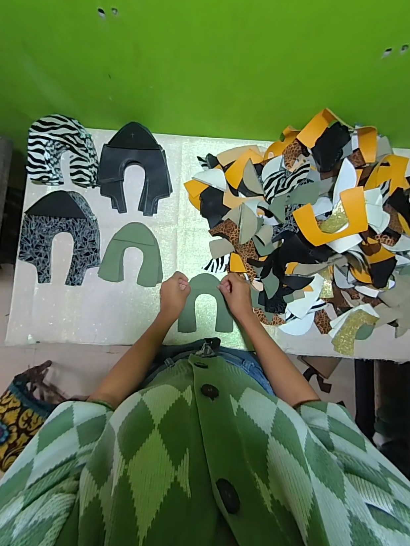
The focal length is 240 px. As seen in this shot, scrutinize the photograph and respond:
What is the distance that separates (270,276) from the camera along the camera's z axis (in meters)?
0.641

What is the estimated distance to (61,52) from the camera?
476 millimetres

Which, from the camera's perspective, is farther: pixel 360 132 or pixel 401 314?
pixel 401 314

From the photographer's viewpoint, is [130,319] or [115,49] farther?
[130,319]

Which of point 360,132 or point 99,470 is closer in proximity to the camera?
point 99,470

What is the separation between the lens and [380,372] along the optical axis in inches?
44.04

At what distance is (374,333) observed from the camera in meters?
0.646

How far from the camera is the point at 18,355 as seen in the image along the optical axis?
132.8 cm

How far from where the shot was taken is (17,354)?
1330 millimetres

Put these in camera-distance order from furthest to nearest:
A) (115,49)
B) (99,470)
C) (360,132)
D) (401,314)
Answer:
(401,314), (360,132), (115,49), (99,470)

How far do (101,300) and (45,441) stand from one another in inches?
16.10

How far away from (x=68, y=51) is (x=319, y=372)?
156.0cm

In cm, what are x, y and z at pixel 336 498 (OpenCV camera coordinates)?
(10.8, 18.5, 19.6)

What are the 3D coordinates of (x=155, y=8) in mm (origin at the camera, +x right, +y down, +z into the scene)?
(-83, -440, 398)

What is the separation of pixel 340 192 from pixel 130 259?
0.562 meters

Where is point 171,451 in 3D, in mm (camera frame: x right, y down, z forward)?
(-30, 162, 218)

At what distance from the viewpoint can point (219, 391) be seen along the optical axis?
28.9 cm

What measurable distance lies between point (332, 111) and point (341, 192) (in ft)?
0.632

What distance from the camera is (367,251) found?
59.6cm

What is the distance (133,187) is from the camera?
66.9 centimetres

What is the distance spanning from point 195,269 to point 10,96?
62.8 centimetres

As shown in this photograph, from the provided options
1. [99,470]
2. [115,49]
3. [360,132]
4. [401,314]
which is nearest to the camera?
[99,470]

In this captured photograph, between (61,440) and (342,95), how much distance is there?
2.602ft
